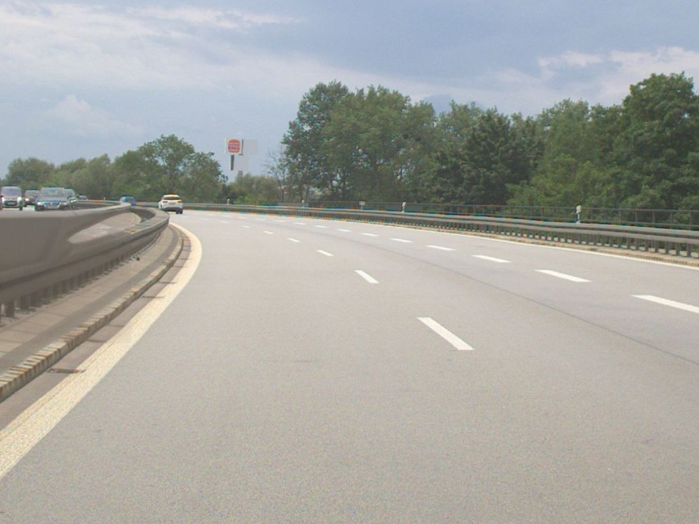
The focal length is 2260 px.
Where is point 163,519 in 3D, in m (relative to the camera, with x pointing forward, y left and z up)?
(10.65, 0.87, -1.20)

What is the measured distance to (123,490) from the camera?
11680 millimetres

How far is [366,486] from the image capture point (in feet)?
38.6

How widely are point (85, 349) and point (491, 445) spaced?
8.24 metres

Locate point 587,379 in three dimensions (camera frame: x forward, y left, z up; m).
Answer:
(18.62, -1.96, -0.96)

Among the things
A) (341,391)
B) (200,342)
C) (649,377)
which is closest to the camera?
(341,391)

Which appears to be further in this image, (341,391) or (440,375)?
(440,375)

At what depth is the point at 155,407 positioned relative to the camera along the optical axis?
16038mm

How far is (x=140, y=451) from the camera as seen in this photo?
43.6ft

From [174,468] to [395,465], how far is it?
123 centimetres

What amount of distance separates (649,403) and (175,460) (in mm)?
4877

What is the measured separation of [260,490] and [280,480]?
1.46ft

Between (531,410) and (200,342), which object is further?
(200,342)

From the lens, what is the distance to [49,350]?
65.8 ft

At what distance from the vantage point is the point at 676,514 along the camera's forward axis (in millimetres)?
10857

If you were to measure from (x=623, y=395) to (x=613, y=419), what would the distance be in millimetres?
1828

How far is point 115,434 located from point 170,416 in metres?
1.23

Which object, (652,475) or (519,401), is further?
(519,401)

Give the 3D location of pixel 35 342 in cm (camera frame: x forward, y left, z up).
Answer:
(2077, 289, -73)

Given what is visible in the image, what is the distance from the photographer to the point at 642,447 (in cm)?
1368

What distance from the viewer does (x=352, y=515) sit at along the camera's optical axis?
35.2 ft

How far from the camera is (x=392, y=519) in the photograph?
1074 centimetres

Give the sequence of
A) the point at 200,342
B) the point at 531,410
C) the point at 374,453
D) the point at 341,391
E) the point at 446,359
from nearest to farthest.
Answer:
1. the point at 374,453
2. the point at 531,410
3. the point at 341,391
4. the point at 446,359
5. the point at 200,342
